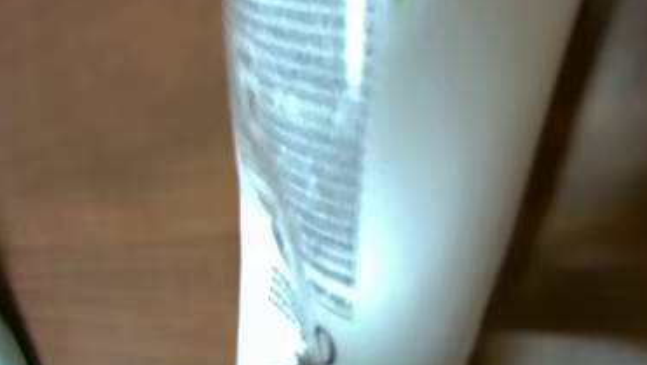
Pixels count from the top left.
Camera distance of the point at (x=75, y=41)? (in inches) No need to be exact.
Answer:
6 inches
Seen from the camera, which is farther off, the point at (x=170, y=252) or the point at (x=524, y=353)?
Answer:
The point at (x=170, y=252)
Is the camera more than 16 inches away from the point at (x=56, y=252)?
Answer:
No
